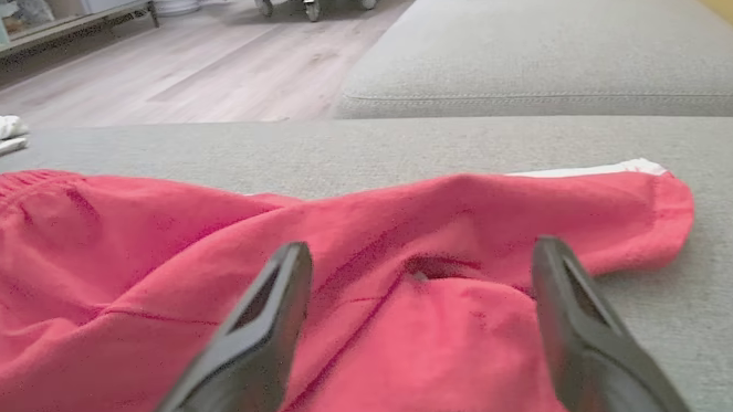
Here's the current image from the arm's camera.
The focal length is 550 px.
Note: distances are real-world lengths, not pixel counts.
spatial distance the point at <52, 230> to the point at <545, 120>: 35.1 cm.
the point at <634, 102> camera distance: 57.3 cm.
the point at <72, 113> camera range: 189.4 cm.
distance camera to the point at <52, 230>: 19.9 cm.
